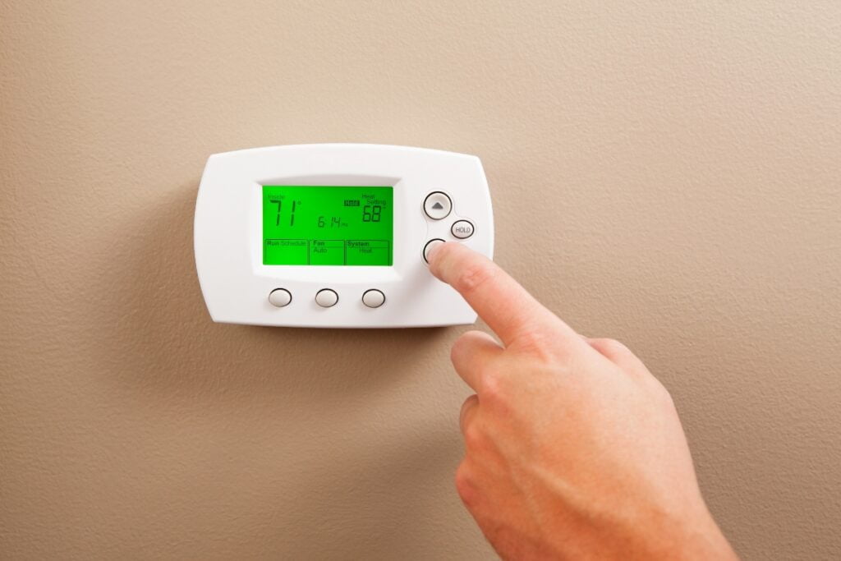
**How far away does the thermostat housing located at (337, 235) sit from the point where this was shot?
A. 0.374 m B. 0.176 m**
A

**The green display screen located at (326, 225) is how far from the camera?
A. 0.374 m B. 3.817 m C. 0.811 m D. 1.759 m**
A

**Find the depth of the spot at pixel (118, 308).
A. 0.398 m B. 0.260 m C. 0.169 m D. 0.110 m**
A

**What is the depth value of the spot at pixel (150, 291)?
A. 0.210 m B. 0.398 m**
B

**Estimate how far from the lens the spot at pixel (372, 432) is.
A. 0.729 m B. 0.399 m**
B

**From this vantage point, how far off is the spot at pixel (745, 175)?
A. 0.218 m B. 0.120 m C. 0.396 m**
C

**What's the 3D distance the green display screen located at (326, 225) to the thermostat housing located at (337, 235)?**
0.007 m.

